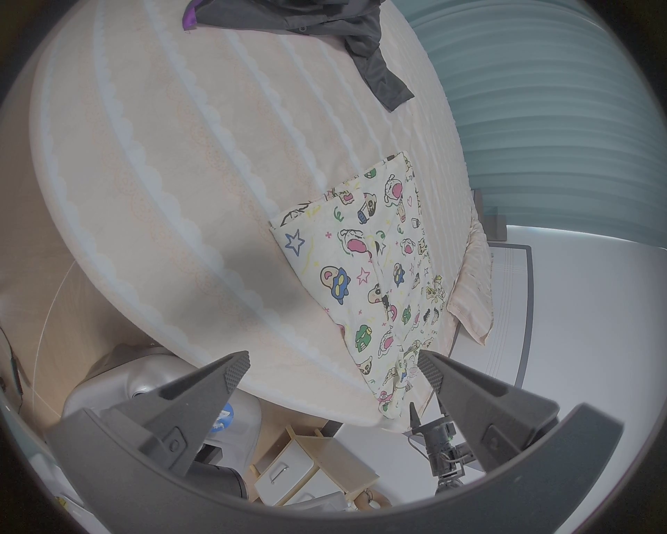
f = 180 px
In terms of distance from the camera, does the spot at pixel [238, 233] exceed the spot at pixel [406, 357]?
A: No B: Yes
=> A
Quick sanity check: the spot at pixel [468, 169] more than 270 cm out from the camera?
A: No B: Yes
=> A
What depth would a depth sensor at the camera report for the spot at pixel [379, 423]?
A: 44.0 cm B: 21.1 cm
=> A
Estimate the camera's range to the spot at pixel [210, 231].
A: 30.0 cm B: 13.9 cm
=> B
